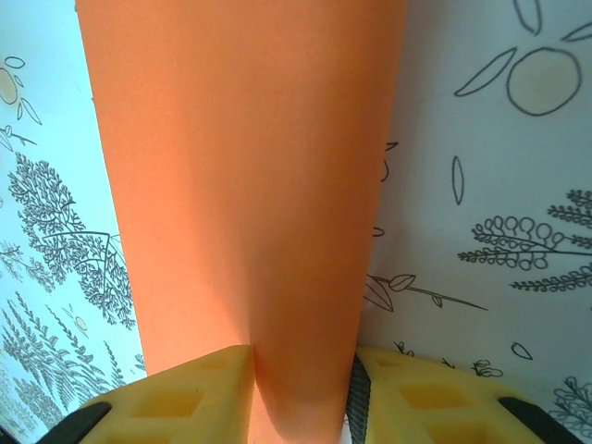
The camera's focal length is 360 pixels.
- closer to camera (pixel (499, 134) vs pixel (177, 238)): Pixel (499, 134).
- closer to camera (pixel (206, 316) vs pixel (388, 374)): Pixel (388, 374).
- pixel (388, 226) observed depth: 7 centimetres.
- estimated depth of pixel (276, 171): 7 centimetres.
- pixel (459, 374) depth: 7 centimetres.
